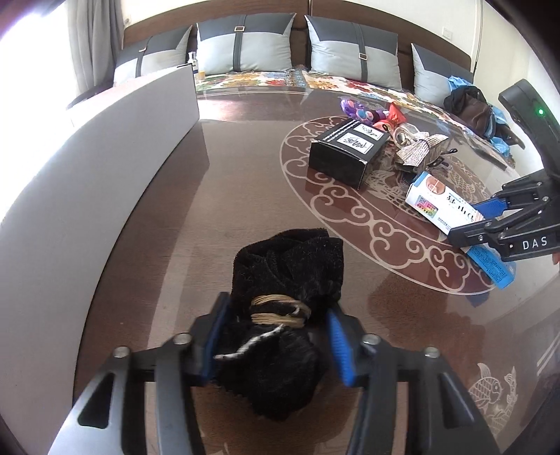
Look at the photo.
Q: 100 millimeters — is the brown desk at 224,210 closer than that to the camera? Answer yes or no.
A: no
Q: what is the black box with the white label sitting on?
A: the brown table
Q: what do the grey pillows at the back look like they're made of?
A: they look like they're made of fabric.
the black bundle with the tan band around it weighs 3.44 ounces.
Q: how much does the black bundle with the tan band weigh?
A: it weighs 3.44 ounces.
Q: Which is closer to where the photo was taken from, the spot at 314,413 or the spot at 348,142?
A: the spot at 314,413
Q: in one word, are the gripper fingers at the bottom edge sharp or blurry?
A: blurry
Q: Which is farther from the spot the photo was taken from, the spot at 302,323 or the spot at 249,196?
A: the spot at 249,196
